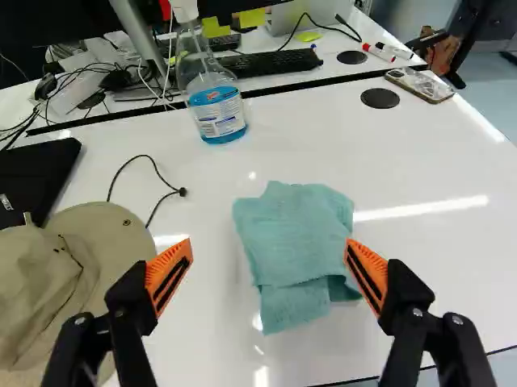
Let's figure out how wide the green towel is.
13.0 centimeters.
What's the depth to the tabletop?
37.0 centimeters.
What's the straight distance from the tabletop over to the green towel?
35.4 centimeters.
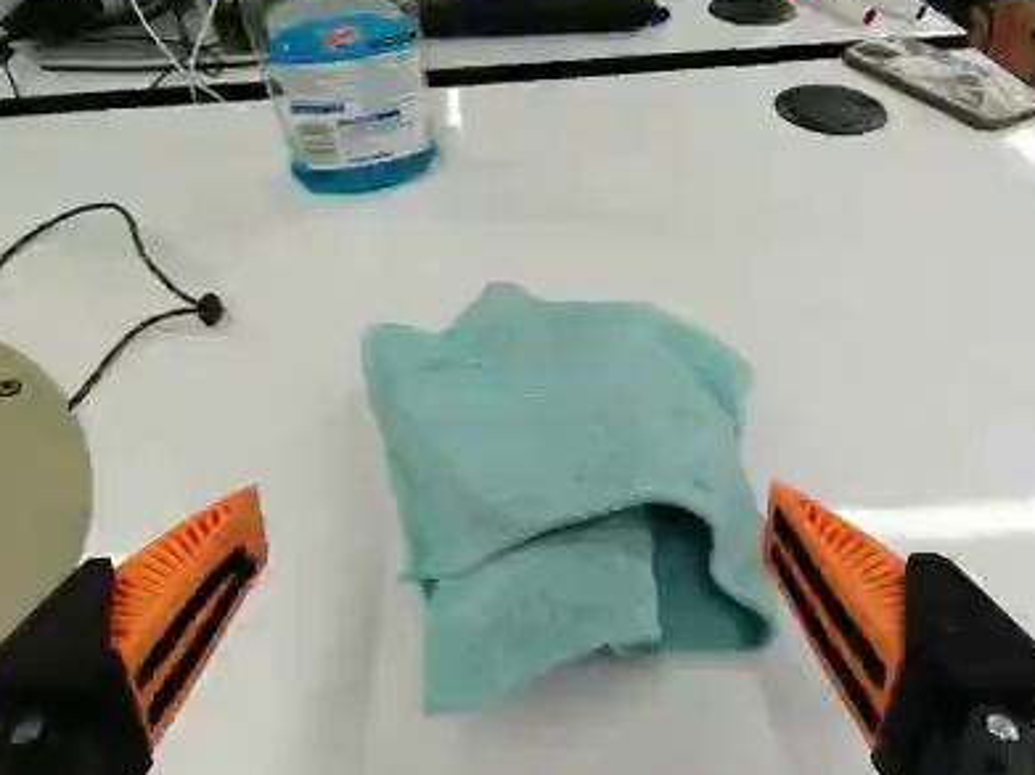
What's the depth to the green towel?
22.1 centimeters.
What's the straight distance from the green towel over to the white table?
27.7 centimeters.
